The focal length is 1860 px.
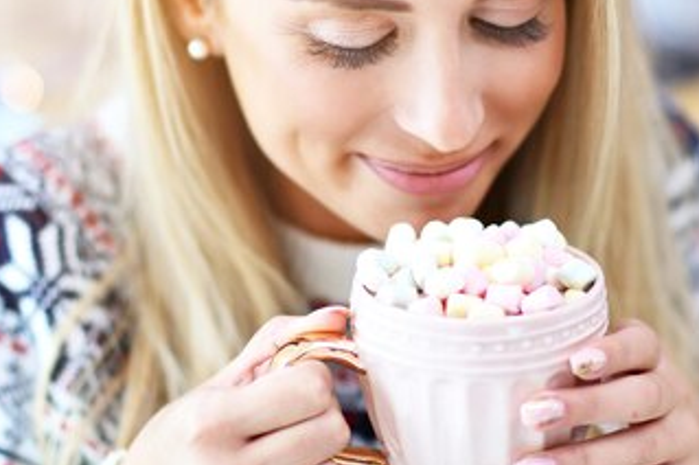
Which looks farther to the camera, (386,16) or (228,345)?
(228,345)

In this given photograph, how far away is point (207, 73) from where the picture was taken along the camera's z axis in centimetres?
110

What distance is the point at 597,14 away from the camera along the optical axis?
1.03 metres

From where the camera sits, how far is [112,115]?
1.19m

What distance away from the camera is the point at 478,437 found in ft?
2.84

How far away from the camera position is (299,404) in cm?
88

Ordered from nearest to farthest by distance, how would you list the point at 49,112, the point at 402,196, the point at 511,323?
the point at 511,323, the point at 402,196, the point at 49,112

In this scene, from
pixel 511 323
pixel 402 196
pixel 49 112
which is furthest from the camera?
pixel 49 112

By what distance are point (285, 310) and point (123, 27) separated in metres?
0.20

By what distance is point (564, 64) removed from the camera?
1.08 m

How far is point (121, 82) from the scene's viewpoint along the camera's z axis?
45.0 inches

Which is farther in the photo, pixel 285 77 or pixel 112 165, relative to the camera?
pixel 112 165

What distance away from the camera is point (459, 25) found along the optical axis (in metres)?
0.95

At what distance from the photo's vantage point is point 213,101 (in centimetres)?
111

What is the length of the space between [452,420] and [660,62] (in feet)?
4.85

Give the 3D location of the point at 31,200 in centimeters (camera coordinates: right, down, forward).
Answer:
(-19, -2, 113)

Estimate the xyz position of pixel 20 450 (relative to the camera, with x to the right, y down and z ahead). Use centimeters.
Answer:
(-19, 13, 110)

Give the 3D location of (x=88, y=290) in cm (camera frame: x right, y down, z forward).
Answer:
(-15, 3, 112)

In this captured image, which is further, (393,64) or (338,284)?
(338,284)

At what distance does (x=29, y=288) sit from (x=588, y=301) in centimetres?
39

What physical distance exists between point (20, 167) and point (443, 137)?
0.31 m

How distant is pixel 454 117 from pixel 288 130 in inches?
4.2

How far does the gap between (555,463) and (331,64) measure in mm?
238
